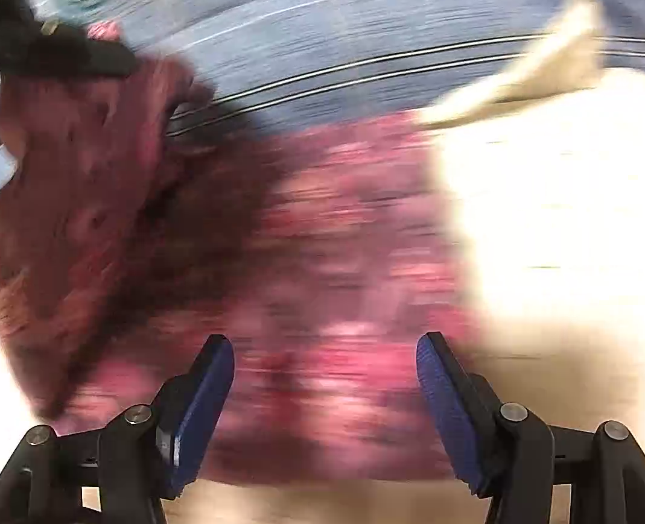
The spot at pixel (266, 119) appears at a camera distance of 34.1 centimetres.
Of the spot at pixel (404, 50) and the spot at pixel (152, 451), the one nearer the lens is the spot at pixel (152, 451).
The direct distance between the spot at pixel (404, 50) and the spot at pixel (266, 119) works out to 14.8 centimetres.
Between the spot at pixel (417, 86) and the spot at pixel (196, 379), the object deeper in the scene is the spot at pixel (417, 86).
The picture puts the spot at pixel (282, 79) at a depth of 31.4 centimetres.
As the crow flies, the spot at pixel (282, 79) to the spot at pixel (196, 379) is 29.8 centimetres.
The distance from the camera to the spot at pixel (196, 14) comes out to 28.9 centimetres.
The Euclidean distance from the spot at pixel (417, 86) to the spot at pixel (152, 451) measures 32.9 centimetres.
